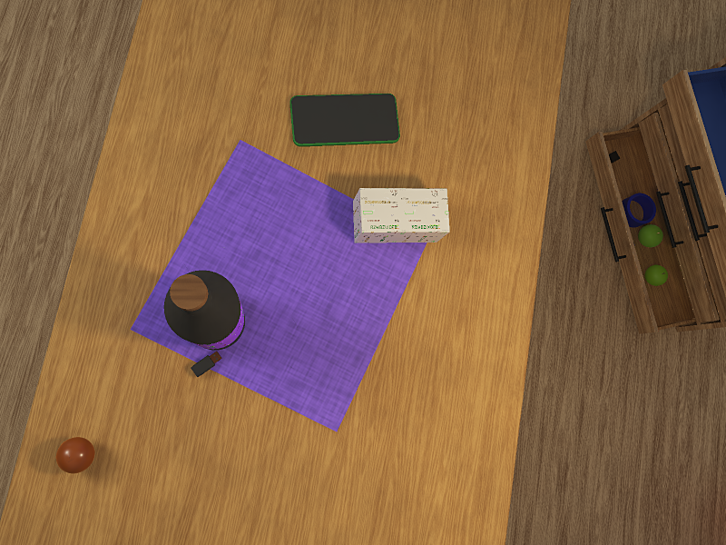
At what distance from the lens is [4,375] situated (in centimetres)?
150.0

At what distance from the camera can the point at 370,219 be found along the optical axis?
79.5 cm

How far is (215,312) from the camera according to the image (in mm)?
588

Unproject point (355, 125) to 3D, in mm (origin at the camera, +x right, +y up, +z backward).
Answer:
(-11, 213, -879)

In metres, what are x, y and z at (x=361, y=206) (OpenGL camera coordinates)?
(-0.002, 0.087, -0.796)

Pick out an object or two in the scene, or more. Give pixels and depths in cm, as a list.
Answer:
- phone (344, 119): 87.8 cm
- ball (75, 455): 71.9 cm
- bottle (204, 310): 55.6 cm
- plug (206, 363): 78.8 cm

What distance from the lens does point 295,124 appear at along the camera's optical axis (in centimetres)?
86.5

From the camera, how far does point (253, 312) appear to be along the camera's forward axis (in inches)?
32.21

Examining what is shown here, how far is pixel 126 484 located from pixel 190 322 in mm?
309

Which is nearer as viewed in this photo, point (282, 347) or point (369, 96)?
point (282, 347)

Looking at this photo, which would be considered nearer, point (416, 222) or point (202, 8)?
point (416, 222)

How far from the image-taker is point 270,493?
78.6 cm

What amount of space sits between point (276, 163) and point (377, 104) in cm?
17.4

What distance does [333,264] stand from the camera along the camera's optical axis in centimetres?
84.6

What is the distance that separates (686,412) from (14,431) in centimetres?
182.0

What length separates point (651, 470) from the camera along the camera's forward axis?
1722mm

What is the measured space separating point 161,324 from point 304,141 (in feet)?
1.05
